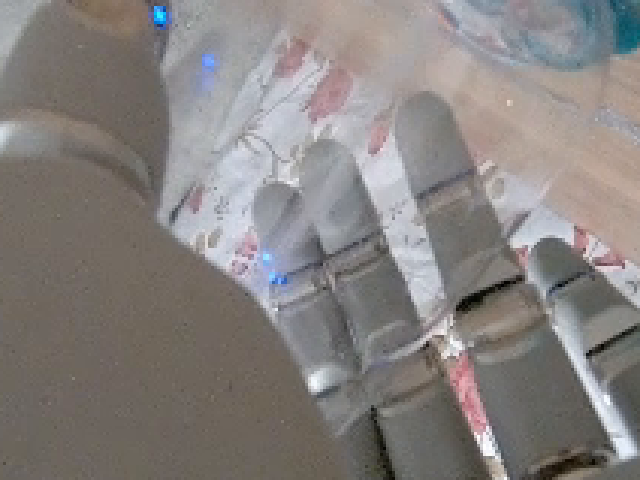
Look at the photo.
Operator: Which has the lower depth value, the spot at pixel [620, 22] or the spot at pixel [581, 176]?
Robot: The spot at pixel [620, 22]
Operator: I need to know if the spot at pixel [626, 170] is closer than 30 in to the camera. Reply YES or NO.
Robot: YES
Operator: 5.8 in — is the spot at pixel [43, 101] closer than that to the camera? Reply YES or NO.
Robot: YES
